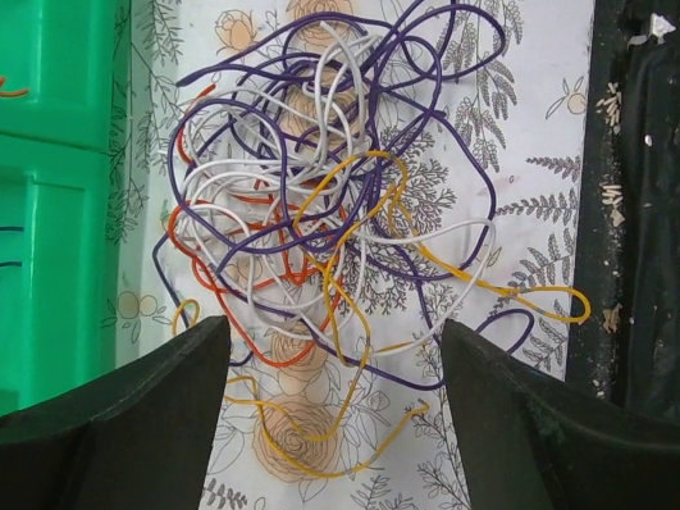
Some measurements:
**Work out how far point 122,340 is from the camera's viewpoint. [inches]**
approximately 9.1 in

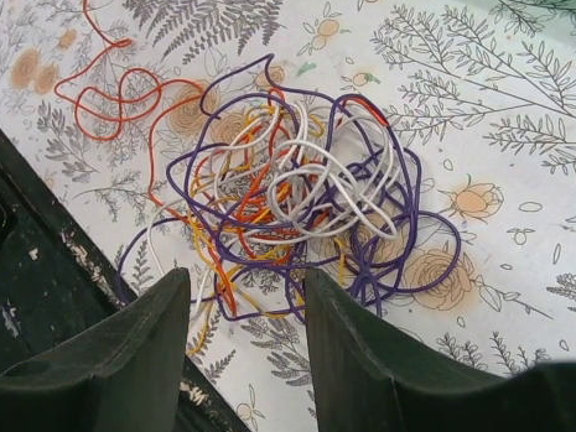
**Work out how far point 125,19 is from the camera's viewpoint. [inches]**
approximately 14.7 in

